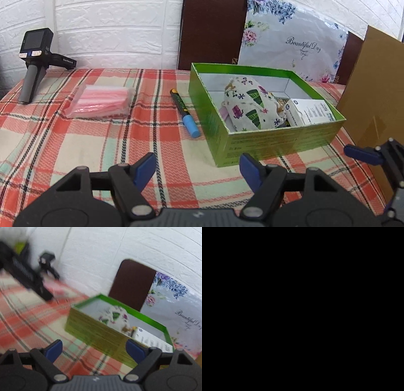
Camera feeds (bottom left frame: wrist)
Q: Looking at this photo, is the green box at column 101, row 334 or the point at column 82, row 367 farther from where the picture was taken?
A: The green box at column 101, row 334
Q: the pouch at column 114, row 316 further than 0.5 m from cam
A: No
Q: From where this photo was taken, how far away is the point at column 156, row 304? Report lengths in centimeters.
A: 50.3 cm
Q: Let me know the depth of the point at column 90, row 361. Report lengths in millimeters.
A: 230 mm
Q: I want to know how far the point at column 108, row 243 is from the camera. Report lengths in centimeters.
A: 55.1 cm
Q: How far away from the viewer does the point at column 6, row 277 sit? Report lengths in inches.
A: 17.0 in
